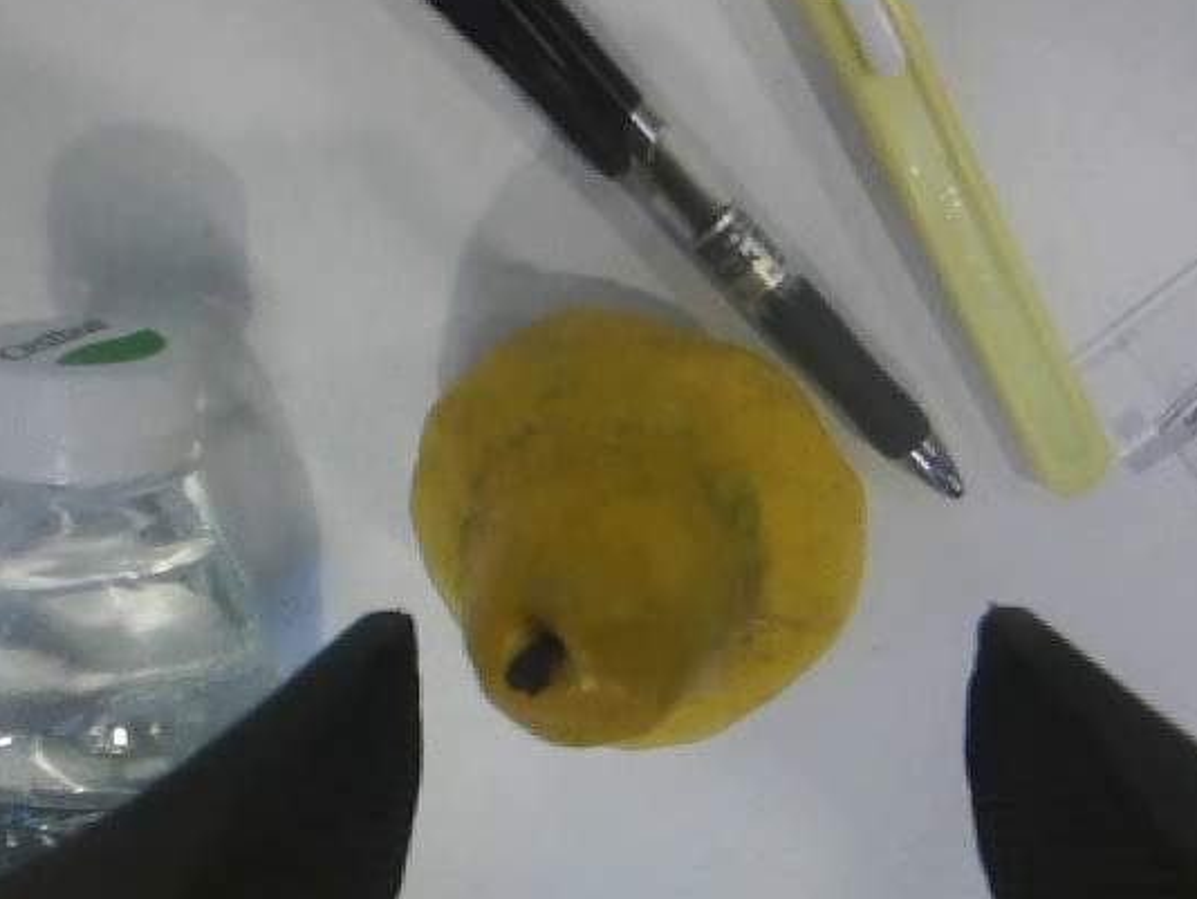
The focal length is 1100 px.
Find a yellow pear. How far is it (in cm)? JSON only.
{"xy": [633, 527], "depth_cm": 13.8}
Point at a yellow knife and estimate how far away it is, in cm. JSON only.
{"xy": [944, 211], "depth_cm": 19.2}
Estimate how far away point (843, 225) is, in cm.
20.0
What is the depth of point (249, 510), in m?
0.208
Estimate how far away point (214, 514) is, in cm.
20.8
